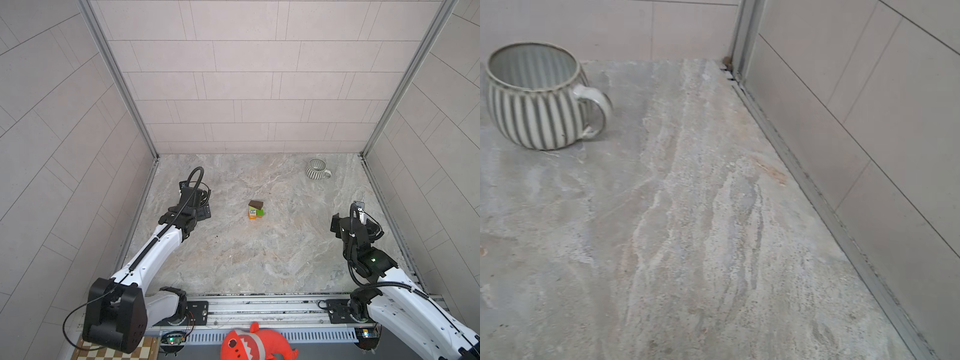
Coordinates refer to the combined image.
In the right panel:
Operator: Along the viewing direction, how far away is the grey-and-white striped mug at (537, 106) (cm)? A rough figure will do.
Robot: 31cm
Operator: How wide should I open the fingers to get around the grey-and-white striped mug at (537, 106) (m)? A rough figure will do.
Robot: 0.11m
